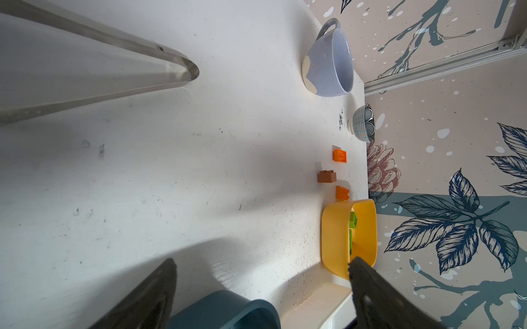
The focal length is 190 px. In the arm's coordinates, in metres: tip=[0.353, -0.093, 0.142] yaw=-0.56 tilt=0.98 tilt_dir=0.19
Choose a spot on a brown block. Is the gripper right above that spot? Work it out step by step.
Brown block: pixel (327, 176)
Where the gripper would land: (162, 230)
Error right in the picture: about 0.323 m
Error up in the picture: about 0.061 m
Picture right, in the arm's axes = (cos(yaw), sin(yaw)) = (cos(-0.56), sin(-0.56)) = (0.847, -0.531)
Picture up, in the arm's axes = (-sin(yaw), cos(yaw)) = (0.531, 0.847)
Move = error right * picture right + error up * picture up = 0.323 * (0.847, -0.531) + 0.061 * (0.531, 0.847) = (0.306, -0.120) m
New position = tip + move = (0.353, -0.093) + (0.306, -0.120) = (0.659, -0.213) m
Length of the move = sqrt(0.306^2 + (-0.120)^2) = 0.329 m
Lined up (within 0.02 m)? 0.329 >= 0.02, so no
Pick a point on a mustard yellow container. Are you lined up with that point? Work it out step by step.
Mustard yellow container: pixel (335, 236)
Where the gripper would land: (162, 230)
Error right in the picture: about 0.327 m
Error up in the picture: about -0.057 m
Picture right, in the arm's axes = (cos(yaw), sin(yaw)) = (cos(-0.56), sin(-0.56)) = (0.847, -0.531)
Picture up, in the arm's axes = (-sin(yaw), cos(yaw)) = (0.531, 0.847)
Move = error right * picture right + error up * picture up = 0.327 * (0.847, -0.531) + (-0.057) * (0.531, 0.847) = (0.247, -0.222) m
New position = tip + move = (0.353, -0.093) + (0.247, -0.222) = (0.600, -0.315) m
Length of the move = sqrt(0.247^2 + (-0.222)^2) = 0.332 m
Lined up (within 0.02 m)? 0.332 >= 0.02, so no
